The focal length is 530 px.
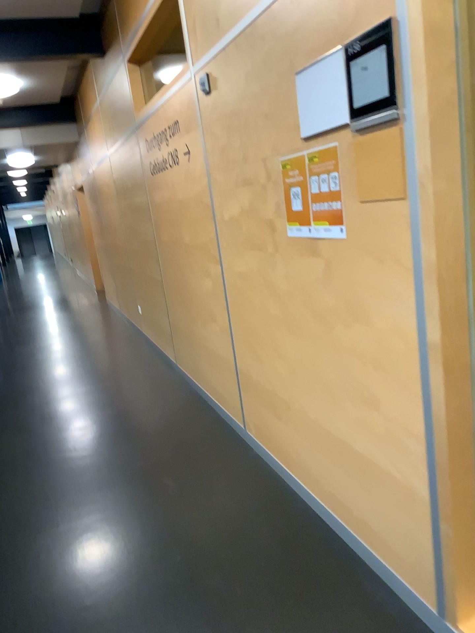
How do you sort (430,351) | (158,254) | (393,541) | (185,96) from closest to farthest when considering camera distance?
(430,351)
(393,541)
(185,96)
(158,254)

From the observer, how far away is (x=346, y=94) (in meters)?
1.50

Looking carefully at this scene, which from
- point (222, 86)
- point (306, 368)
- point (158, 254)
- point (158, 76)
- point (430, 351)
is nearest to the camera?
point (430, 351)

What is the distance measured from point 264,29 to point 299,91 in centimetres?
35

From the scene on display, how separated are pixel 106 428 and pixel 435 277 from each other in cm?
283

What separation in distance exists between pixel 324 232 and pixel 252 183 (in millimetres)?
596

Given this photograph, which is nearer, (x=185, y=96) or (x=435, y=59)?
(x=435, y=59)

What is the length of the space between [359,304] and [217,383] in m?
1.88

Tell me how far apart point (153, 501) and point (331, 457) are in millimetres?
1009

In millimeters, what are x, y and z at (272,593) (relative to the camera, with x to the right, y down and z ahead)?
(130, 1030, 1905)

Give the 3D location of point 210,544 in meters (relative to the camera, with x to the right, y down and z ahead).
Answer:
(-0.11, 1.00, 2.23)

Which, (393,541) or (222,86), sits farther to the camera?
(222,86)

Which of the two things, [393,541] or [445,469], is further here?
[393,541]

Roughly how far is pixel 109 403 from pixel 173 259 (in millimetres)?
1236

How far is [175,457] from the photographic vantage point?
10.0ft

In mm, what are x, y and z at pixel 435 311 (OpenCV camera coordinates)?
(518, 5, 1367)

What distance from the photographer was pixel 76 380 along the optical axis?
4.74 m

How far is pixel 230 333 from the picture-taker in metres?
2.98

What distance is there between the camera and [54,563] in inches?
88.1

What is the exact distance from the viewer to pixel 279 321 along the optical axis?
7.61 ft

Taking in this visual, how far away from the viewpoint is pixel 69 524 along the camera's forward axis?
252 centimetres

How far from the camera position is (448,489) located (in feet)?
4.80

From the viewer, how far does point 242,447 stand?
10.1 ft
